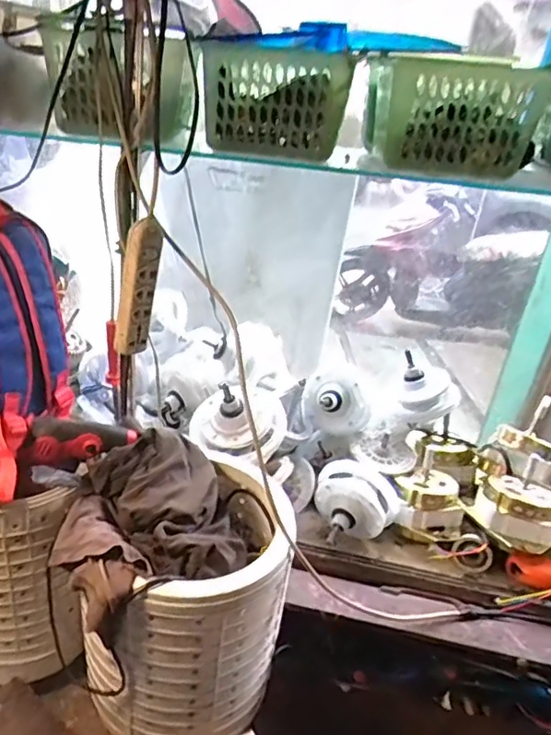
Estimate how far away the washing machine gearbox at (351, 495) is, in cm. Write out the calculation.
Endpoints: (313, 500), (400, 500)
Real size ≈ 15.0 cm
Size in the image = 400 − 313 = 87 px
Focal length ≈ 560 px
Distance = focal length × real size / size in the image = 560 × 15.0 / 87 = 96.6 cm
